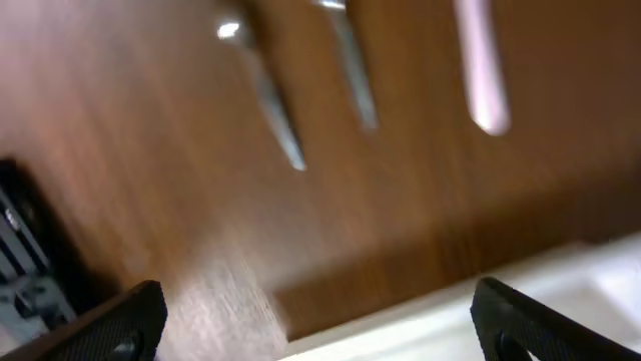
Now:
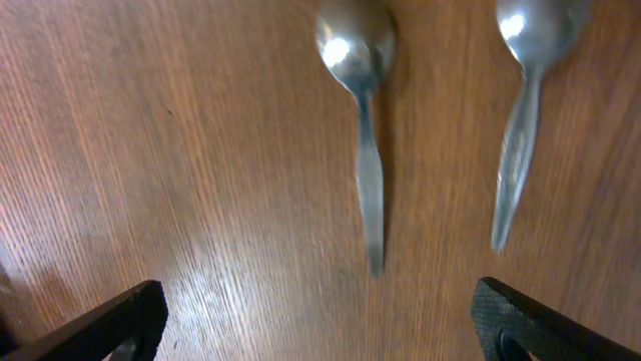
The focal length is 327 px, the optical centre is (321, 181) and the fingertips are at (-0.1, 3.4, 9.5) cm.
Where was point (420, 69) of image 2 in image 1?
[276, 29]
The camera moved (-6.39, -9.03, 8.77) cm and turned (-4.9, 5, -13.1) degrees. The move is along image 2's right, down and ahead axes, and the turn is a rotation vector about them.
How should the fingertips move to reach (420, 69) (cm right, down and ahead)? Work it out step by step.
In image 1: (276, 29)
Lens distortion: small
Corrected for the turn = (276, 29) rotated by (4.9, -5, 13.1) degrees = (285, -18)
Disparity in x = 285 − 420 = -135 px
Pixels from centre = 285 − 321 = -36 px
Depth = (focal length × move right − pixels from centre × move ahead) ÷ disparity = (327 × (-6.39) − (-36) × 8.77) ÷ (-135) = (-2089.53 − (-315.72)) ÷ (-135) = -1773.81 ÷ (-135) = 13.1 cm
Right of the camera = (x − centre x) × depth ÷ focal length = (420 − 321) × 13.1 ÷ 327 = 4.0 cm
Down from the camera = (y − centre y) × depth ÷ focal length = (69 − 181) × 13.1 ÷ 327 = -4.5 cm
Offset = (right, down, depth) − fingertips = (4.0, -4.5, 13.1) − (-0.1, 3.4, 9.5) = (4.1, -7.9, 3.6) cm
If I closed now, would that point be between the fingertips? no
